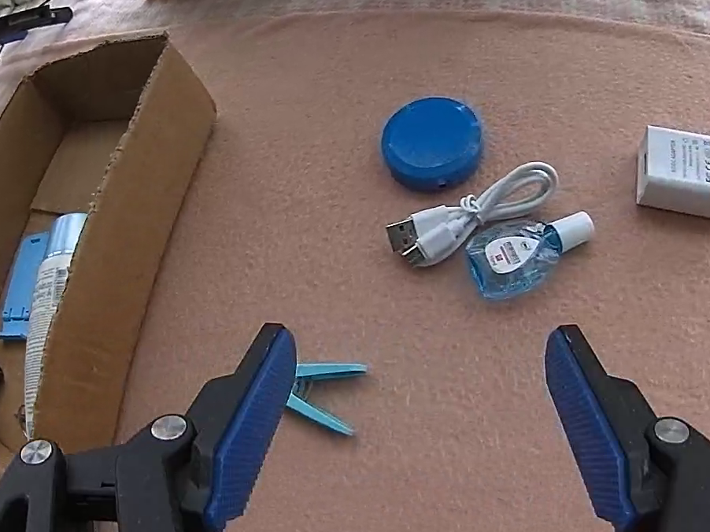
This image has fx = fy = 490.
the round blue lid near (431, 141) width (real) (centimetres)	5.0
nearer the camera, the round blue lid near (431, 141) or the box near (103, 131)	round blue lid
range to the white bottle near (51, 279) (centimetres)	20.5
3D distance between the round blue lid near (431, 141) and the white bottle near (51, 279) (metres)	0.218
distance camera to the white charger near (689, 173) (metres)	0.191
